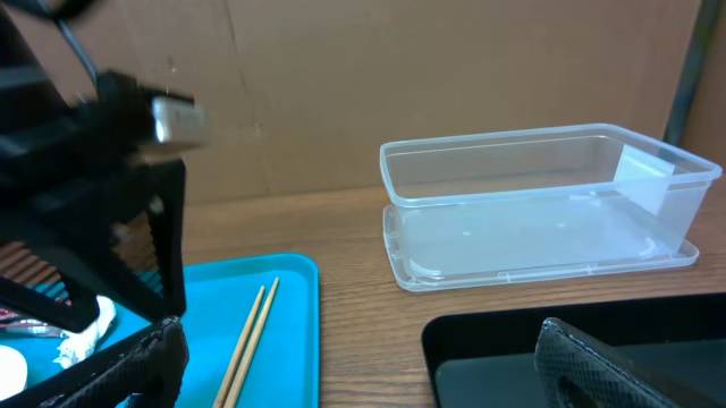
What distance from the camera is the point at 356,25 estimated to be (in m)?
0.533

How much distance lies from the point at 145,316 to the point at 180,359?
96 mm

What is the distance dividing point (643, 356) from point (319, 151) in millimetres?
489

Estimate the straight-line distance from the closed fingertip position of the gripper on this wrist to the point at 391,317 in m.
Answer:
0.277

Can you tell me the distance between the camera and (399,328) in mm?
345

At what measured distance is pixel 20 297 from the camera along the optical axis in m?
0.169

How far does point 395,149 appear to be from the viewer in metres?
0.487

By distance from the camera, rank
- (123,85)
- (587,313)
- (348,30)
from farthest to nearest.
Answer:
1. (348,30)
2. (587,313)
3. (123,85)

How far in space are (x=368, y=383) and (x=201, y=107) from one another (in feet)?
1.590

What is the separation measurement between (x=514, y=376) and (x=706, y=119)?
624 mm

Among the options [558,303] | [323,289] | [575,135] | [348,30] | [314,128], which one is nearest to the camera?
[558,303]

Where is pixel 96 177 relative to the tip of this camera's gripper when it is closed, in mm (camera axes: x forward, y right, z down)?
(43, -99, -44)

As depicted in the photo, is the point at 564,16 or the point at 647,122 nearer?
the point at 564,16

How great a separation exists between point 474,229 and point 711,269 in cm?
25.0

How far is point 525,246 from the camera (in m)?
0.390

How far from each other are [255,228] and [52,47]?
15.58 inches

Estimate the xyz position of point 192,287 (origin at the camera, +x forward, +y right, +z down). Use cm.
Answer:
(42.7, -19.5, 9.9)

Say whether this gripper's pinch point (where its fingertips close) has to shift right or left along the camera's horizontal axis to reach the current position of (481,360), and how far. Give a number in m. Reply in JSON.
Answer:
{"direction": "right", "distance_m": 0.101}

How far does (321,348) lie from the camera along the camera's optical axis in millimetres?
331

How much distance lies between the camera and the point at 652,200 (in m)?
0.371

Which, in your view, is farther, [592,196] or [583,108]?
[583,108]

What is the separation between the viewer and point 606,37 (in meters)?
0.552

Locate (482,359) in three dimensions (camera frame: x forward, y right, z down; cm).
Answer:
(30.3, 10.2, 13.0)

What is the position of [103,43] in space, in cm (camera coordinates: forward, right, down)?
(53.2, -37.4, -23.3)

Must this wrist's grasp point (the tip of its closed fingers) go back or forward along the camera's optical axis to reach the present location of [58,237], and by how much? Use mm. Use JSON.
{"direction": "forward", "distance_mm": 32}

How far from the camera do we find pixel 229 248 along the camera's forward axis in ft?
1.649

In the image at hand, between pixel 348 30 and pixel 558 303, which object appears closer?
pixel 558 303
